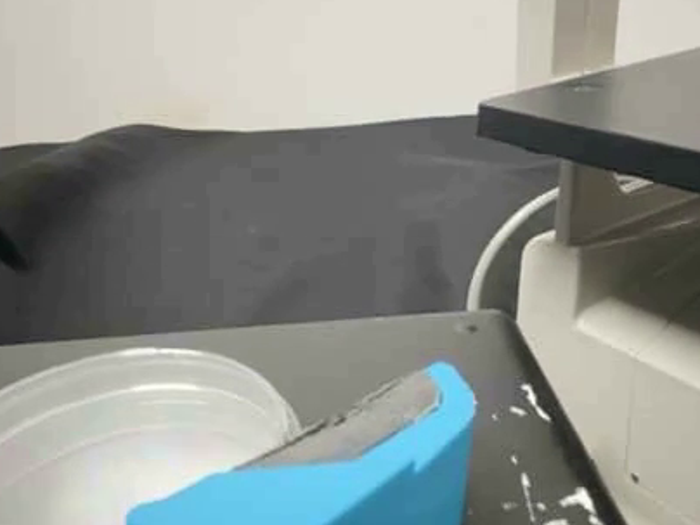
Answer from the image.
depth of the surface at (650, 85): 0.25 m
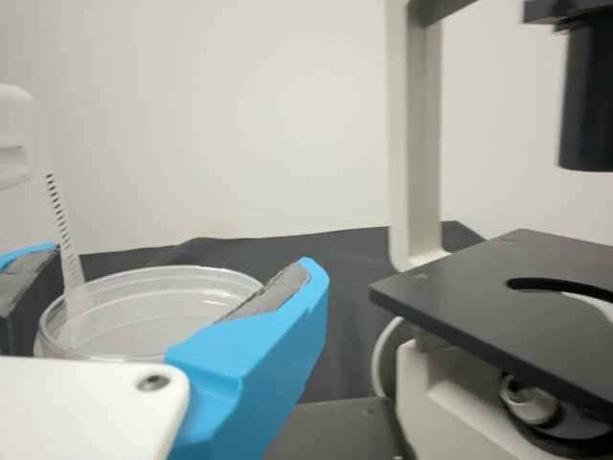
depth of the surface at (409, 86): 0.31 m
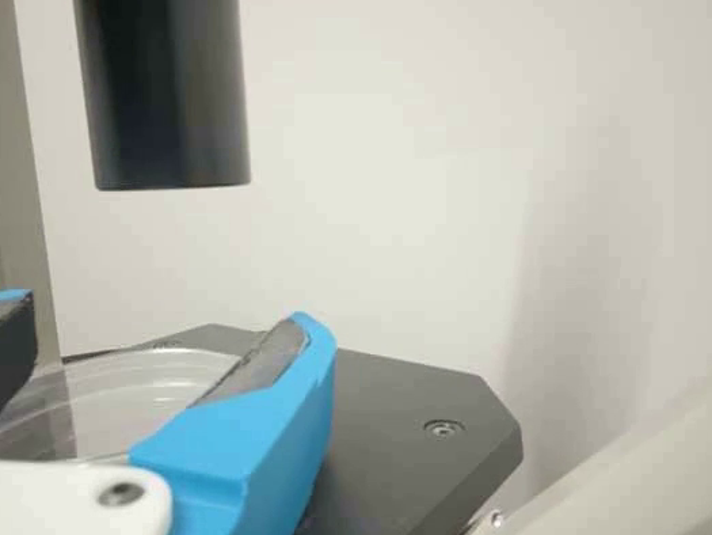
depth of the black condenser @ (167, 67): 0.15 m
